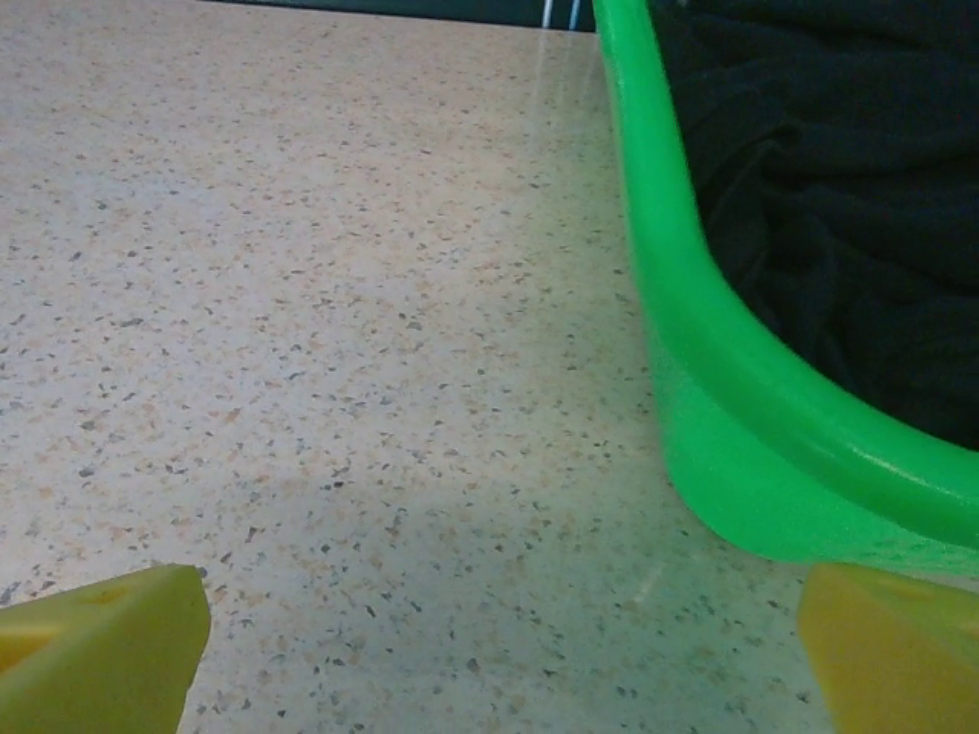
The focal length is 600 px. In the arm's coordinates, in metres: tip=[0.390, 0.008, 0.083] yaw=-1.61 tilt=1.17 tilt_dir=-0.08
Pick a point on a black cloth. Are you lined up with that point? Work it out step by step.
Black cloth: at (817, 205)
Spot straight below the gripper: (473, 702)
Gap right in the image ≈ 0.116 m
Gap up in the image ≈ 0.148 m
Image right, in the arm's axes = (cos(yaw), sin(yaw)) = (cos(-1.61), sin(-1.61)) = (-0.039, -0.999)
Image up, in the arm's axes = (-sin(yaw), cos(yaw)) = (0.999, -0.039)
Move = gap right × image right + gap up × image up = 0.116 × (-0.039, -0.999) + 0.148 × (0.999, -0.039) = (0.143, -0.122) m
Goal = tip + move = (0.390, 0.008) + (0.143, -0.122) = (0.533, -0.114) m
Distance to move = √(0.143² + (-0.122)²) = 0.188 m
Lined up (within 0.02 m)? 0.188 ≥ 0.02, so no
